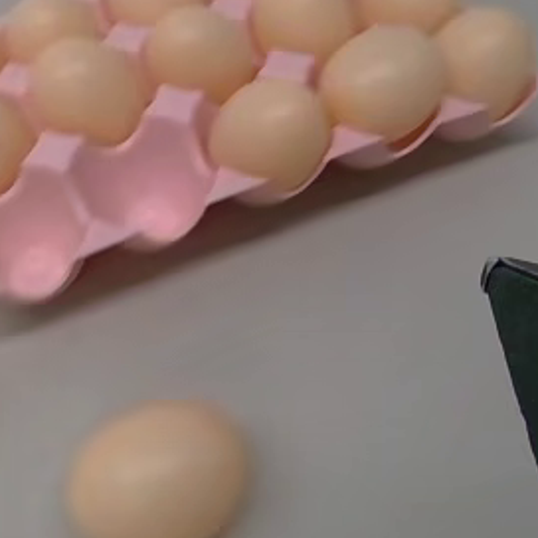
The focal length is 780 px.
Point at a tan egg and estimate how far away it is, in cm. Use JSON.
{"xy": [159, 479], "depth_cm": 18.6}
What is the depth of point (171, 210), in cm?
26.4
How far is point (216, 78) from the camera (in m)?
0.279
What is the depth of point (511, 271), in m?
0.098
